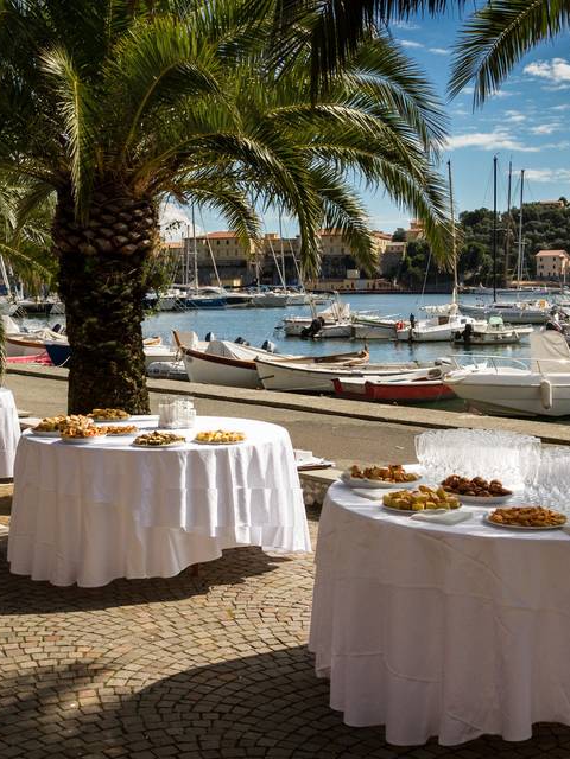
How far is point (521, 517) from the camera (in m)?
4.027
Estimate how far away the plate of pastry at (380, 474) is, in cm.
486.7
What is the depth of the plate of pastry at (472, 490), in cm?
456.2
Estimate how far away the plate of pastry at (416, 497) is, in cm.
432.4
